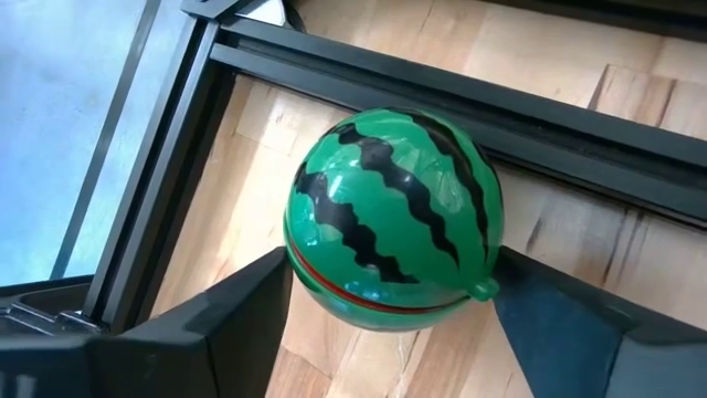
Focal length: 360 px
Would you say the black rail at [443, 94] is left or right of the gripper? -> right
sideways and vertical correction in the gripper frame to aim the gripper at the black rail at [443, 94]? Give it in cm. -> right 1.8; up 4.6
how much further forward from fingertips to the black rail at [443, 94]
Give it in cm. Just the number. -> 2.9
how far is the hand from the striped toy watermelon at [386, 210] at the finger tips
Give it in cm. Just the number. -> 3.4
